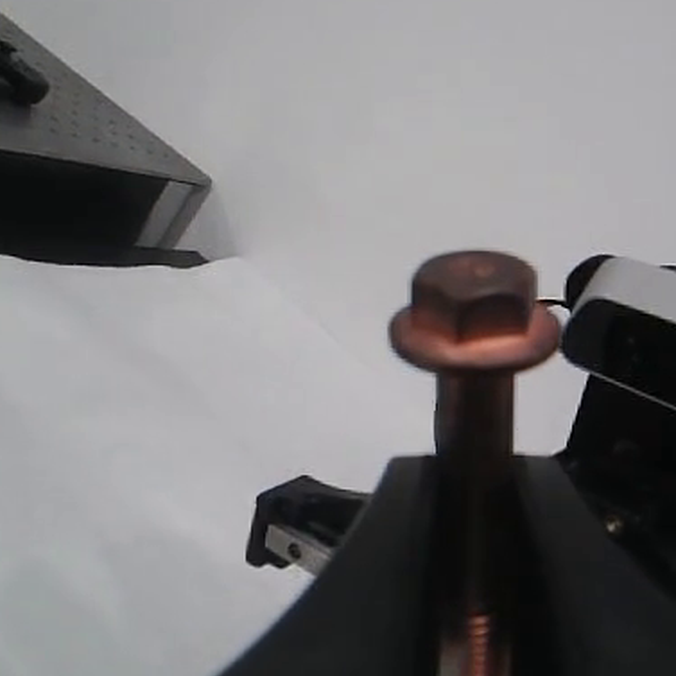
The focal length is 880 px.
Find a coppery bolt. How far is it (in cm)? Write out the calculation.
Position in the image: (470, 294)
Edges: (411, 296), (535, 296)
Size in the image = 535 - 411 = 124 px
Actual size ≈ 1.4 cm
Depth = focal length * actual size / size in the image = 880 * 1.4 / 124 = 9.9 cm
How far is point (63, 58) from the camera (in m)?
0.882
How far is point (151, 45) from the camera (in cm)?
85.2
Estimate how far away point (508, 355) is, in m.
0.096
